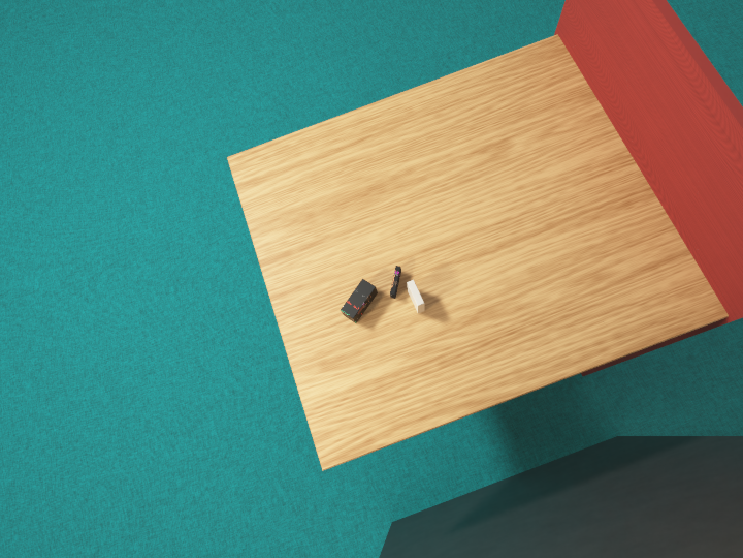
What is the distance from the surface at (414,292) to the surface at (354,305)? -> Around 119 mm
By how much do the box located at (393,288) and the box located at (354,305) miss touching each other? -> Around 28 mm
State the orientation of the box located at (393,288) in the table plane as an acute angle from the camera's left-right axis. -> Around 78°
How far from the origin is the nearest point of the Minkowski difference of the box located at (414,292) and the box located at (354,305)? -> Around 61 mm
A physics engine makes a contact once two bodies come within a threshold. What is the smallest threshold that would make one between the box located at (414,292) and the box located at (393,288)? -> Around 21 mm
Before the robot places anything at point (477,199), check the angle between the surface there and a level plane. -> Around 0°
